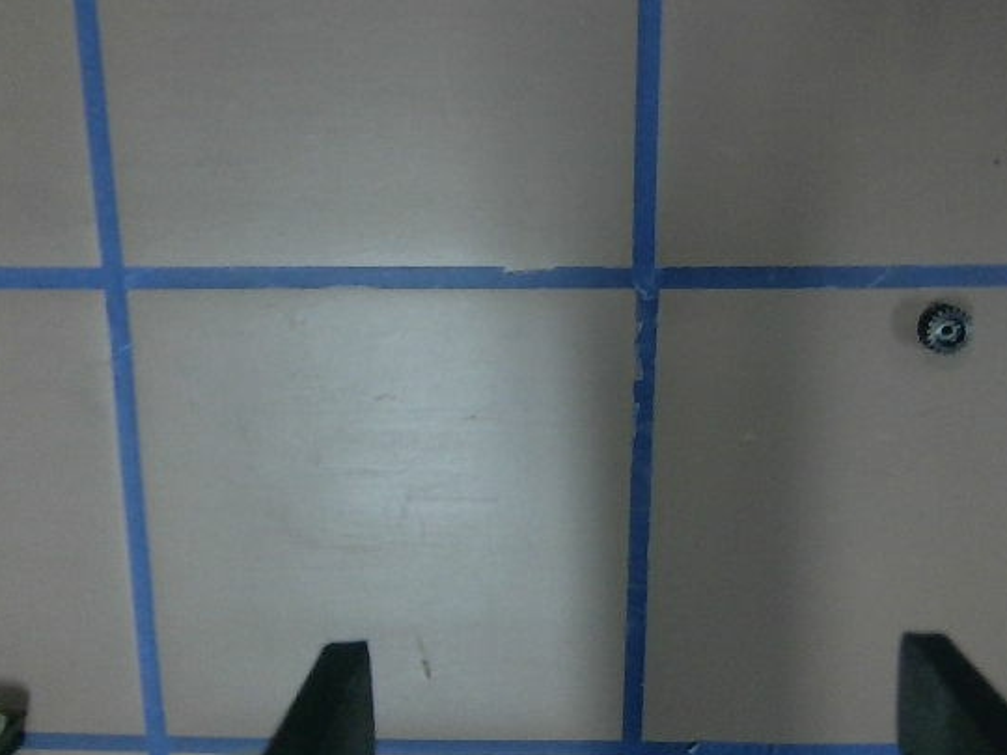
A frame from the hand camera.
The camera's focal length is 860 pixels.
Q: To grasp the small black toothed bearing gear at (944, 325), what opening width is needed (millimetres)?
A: 23
